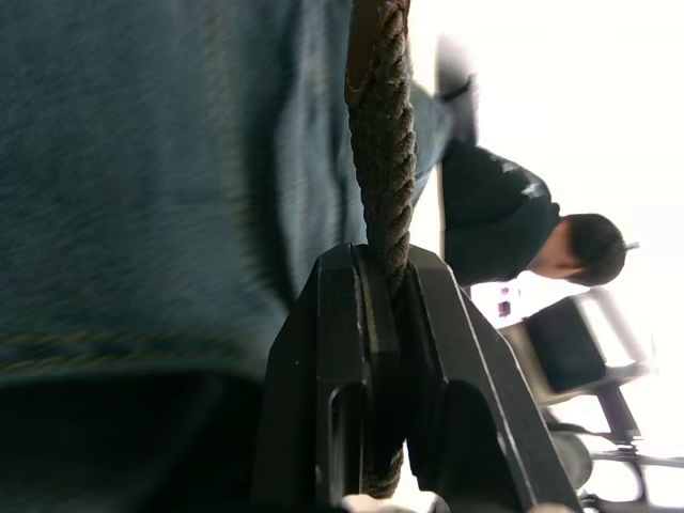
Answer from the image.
How far is it from the braided belt near (x=383, y=150) over to the chair near (x=583, y=347)? Use millimetres. A rough figure will do.
=> 175 millimeters
Less than 300 millimeters between the lens and the denim shorts near (x=150, y=172)? Answer yes or no.
=> yes
What's the depth of the spot at pixel (x=214, y=198) in this frame? Use millimetres. A rough figure will do.
=> 133 millimeters
